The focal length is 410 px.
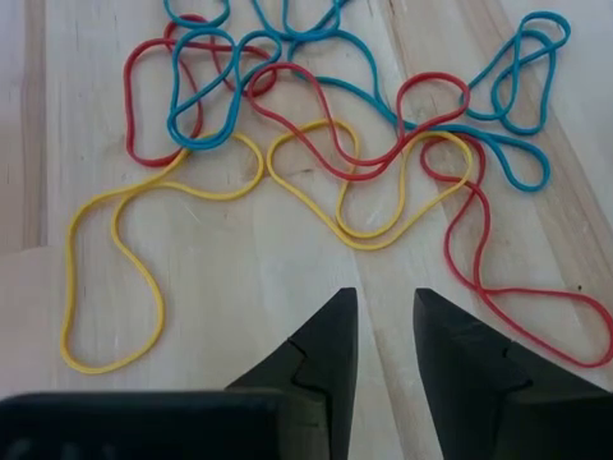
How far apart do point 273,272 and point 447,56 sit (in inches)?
5.79

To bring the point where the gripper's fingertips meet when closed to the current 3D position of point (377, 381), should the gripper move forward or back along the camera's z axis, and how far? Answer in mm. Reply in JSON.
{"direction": "forward", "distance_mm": 59}

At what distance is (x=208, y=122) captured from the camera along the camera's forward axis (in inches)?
8.22

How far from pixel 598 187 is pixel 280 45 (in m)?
0.176

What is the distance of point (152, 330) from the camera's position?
0.178 meters

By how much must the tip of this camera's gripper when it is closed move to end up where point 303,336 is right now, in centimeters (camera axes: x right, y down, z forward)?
(-2.2, 0.0, -3.1)

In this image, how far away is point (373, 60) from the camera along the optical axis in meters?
0.215

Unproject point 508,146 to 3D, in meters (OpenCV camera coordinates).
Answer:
(0.101, -0.042, 0.198)

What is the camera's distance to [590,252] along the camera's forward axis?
0.179 metres

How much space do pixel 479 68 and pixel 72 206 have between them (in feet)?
0.697

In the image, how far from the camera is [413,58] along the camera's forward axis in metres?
0.216

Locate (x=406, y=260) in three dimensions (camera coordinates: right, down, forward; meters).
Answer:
(0.045, 0.013, 0.182)

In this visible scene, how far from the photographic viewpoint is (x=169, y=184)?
19.7cm

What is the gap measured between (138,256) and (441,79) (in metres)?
0.171

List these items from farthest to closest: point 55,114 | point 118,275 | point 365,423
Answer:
point 55,114 > point 118,275 > point 365,423

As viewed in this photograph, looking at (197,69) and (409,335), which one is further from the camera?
(197,69)

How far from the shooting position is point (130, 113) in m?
0.211

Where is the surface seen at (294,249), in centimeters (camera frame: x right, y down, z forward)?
(-0.5, 0.9, 18.6)

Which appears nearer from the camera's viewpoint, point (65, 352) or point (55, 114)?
point (65, 352)

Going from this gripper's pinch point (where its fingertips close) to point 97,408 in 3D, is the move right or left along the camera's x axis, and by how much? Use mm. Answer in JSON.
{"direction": "left", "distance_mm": 39}

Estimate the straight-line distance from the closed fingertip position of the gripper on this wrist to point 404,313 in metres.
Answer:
0.072

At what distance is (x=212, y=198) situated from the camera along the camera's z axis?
19.5 cm

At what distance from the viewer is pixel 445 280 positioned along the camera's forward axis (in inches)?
7.01

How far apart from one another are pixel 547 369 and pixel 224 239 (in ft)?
0.490

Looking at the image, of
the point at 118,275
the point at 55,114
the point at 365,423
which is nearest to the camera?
the point at 365,423

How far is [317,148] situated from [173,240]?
79 millimetres

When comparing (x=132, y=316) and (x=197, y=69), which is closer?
(x=132, y=316)
